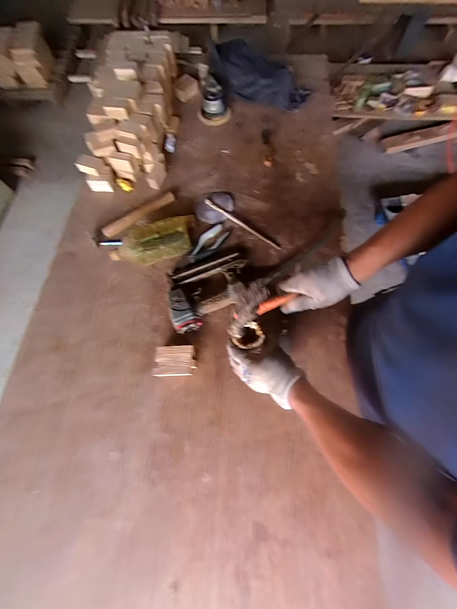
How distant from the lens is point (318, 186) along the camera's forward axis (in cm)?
75.8

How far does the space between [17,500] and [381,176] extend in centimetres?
230.6

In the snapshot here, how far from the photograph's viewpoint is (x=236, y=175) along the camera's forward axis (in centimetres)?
77.6

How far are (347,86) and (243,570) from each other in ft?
7.94

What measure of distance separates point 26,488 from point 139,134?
2.991 feet

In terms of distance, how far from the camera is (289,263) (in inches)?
25.66

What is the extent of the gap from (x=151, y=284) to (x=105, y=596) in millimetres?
627

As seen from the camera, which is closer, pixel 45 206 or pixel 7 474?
pixel 7 474

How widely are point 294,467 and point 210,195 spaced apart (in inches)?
28.91

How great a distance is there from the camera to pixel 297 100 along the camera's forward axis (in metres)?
0.85

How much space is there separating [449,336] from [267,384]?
0.31 m

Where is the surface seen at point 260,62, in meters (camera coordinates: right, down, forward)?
(0.112, -0.844, 0.838)

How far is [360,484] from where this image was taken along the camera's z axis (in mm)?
280

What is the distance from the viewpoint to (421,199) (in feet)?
1.19

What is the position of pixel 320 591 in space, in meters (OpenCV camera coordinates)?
(0.167, 0.520, 0.435)

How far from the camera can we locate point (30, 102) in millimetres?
1819

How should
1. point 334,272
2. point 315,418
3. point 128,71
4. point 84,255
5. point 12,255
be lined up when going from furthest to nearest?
point 12,255 → point 128,71 → point 84,255 → point 334,272 → point 315,418

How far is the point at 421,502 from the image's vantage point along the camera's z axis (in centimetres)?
23.9

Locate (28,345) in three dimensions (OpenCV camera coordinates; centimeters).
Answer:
(-48.9, 10.0, 58.7)

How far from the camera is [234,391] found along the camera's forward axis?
21.98 inches

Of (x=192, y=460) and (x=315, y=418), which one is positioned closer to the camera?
(x=315, y=418)

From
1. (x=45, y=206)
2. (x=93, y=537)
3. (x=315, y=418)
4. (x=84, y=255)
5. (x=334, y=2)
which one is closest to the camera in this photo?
(x=315, y=418)
